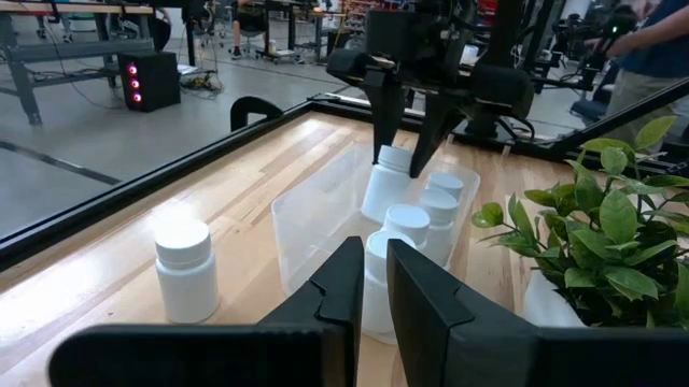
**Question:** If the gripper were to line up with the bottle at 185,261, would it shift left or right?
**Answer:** Left

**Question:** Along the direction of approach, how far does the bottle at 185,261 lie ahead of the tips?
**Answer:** 4.3 inches

